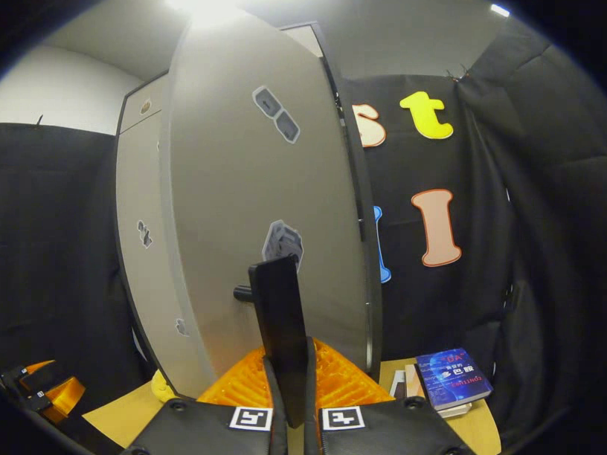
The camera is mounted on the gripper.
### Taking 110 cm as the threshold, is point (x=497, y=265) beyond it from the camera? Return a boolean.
False

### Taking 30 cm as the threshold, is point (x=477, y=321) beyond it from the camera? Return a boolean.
True

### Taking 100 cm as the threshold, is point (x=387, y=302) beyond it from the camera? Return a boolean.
False

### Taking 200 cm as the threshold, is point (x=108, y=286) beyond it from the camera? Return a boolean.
False

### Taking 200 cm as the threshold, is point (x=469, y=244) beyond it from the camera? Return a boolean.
False

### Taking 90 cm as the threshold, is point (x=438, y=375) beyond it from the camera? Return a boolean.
False

